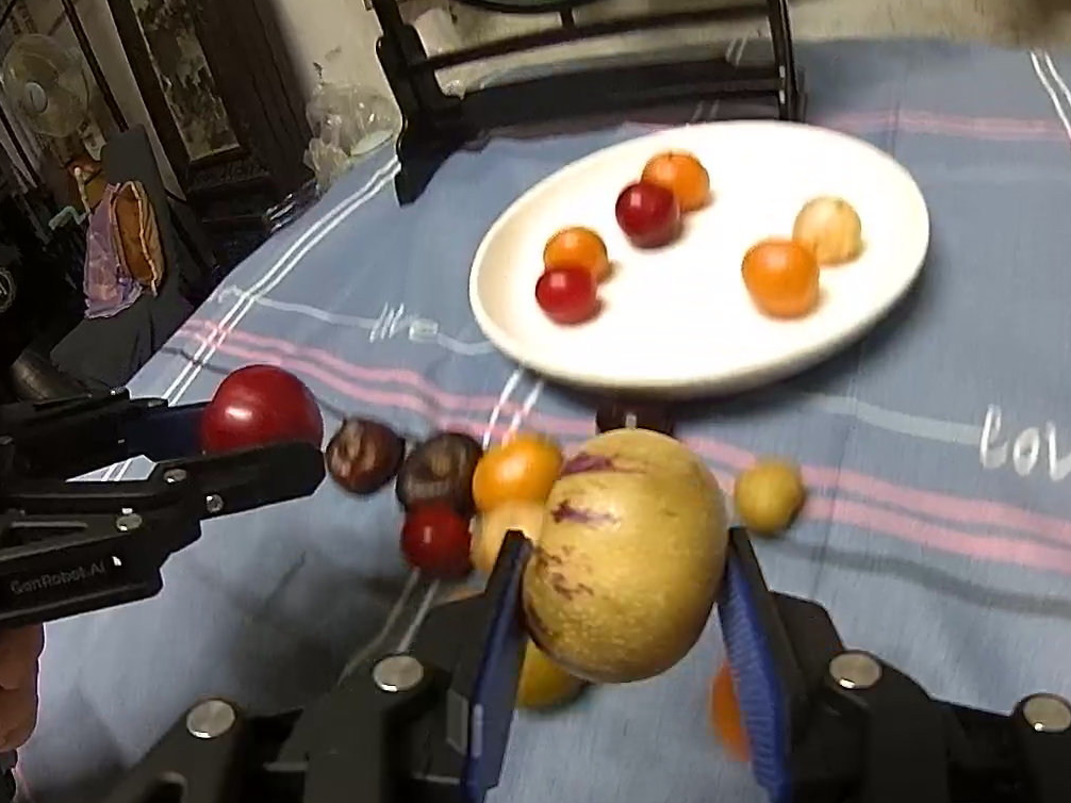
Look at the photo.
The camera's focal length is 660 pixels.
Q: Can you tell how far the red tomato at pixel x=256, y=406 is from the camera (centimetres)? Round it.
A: 17 cm
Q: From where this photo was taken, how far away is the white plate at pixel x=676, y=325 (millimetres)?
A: 338 mm
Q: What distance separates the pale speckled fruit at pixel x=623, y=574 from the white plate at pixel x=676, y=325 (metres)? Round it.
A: 0.25 m
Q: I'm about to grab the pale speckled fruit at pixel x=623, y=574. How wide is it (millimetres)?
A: 29 mm
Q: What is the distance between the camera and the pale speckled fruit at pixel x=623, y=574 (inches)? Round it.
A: 4 in
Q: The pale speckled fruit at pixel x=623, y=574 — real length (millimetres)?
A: 43 mm
